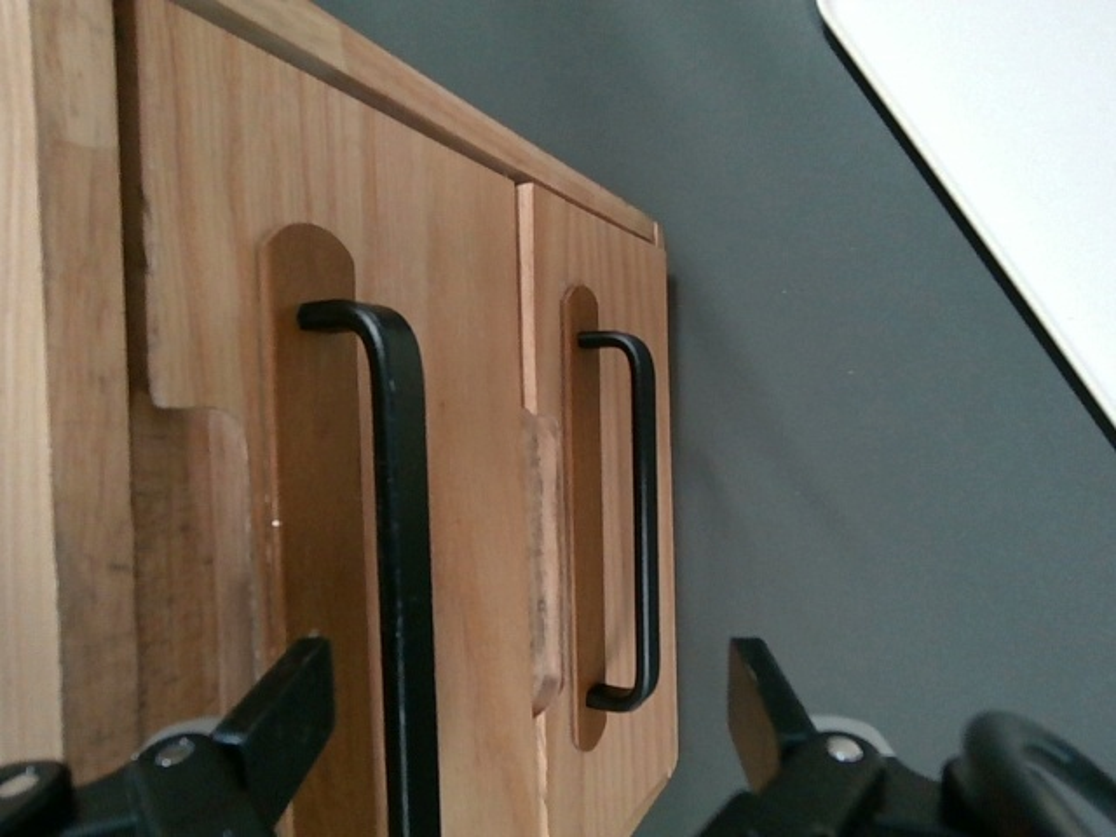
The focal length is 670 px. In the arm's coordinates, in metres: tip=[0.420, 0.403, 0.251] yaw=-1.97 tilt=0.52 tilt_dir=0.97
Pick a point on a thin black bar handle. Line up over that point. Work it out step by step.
Thin black bar handle: at (614, 698)
Spot straight below the gripper: (779, 492)
Error right in the image ≈ -0.044 m
Error up in the image ≈ -0.076 m
Image right, in the arm's axes = (cos(yaw), sin(yaw)) = (cos(-1.97), sin(-1.97)) = (-0.389, -0.921)
Image up, in the arm's axes = (-sin(yaw), cos(yaw)) = (0.921, -0.389)
Move = error right · image right + error up · image up = -0.044 · (-0.389, -0.921) + (-0.076) · (0.921, -0.389) = (-0.053, 0.070) m
Goal = tip + move = (0.420, 0.403) + (-0.053, 0.070) = (0.367, 0.473) m
Length of the move = √((-0.053)² + 0.070²) = 0.088 m
Lined up to begin with (within 0.02 m)? 0.088 ≥ 0.02, so no
